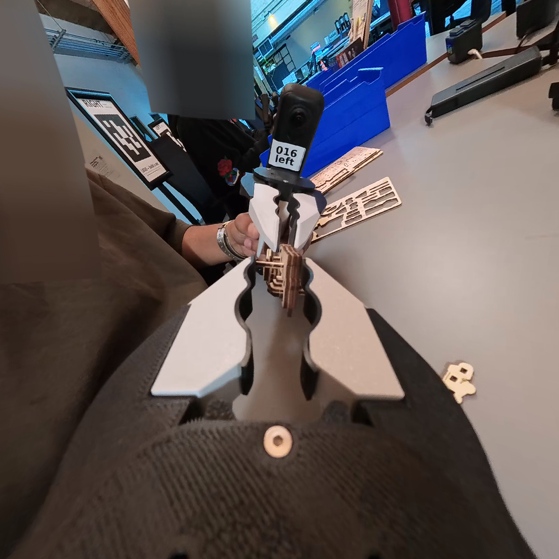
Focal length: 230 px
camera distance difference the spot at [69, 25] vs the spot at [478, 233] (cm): 314.6
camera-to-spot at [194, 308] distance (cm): 9.2
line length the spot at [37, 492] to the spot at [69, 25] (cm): 571.1
